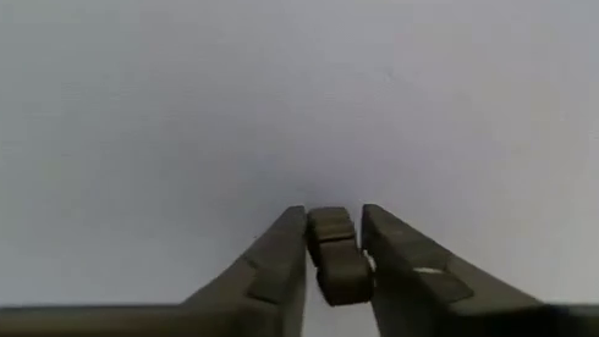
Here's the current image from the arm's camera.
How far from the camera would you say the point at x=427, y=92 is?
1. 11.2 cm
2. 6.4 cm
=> 1.
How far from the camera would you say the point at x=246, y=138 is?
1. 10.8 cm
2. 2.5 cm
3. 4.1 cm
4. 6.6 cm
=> 1.
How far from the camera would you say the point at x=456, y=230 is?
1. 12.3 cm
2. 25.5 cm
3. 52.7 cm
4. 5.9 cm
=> 1.
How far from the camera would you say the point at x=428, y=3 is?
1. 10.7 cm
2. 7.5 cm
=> 1.
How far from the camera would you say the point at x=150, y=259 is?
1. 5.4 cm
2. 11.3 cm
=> 2.
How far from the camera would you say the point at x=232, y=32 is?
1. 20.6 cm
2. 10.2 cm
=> 2.
